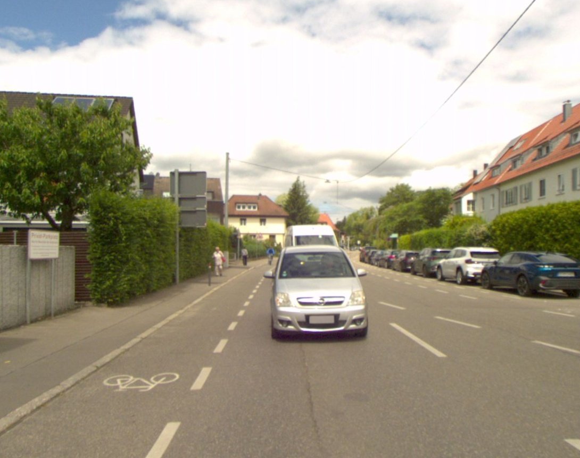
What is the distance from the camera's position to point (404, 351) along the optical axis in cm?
765

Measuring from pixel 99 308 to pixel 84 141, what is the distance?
4276mm

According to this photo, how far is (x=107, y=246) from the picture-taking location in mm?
12251

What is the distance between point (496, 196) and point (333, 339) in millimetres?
43793

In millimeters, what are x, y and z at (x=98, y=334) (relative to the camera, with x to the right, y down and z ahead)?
(-3800, 2109, 9445)

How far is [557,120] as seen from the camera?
151 feet

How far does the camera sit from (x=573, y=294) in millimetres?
15616

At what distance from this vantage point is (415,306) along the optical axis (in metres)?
13.5

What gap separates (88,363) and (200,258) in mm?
16490

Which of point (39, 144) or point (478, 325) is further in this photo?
point (39, 144)

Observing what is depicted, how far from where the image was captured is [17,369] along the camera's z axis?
673cm

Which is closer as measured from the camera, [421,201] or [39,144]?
[39,144]

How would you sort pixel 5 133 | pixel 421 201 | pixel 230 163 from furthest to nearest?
pixel 421 201 > pixel 230 163 > pixel 5 133

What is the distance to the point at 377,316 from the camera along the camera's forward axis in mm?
11585

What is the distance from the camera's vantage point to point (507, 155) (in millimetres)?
53871

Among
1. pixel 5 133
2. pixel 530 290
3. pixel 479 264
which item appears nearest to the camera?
pixel 5 133

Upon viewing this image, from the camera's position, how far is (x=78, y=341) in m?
8.76

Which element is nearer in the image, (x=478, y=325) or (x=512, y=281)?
(x=478, y=325)

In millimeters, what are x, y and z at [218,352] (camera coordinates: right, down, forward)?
(-1176, 2037, 7842)

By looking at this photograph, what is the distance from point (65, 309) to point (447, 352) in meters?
8.73

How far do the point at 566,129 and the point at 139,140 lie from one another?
32308mm

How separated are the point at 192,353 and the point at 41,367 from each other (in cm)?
221

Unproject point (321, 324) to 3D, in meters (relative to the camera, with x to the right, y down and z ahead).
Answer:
(0.51, 1.62, 8.07)
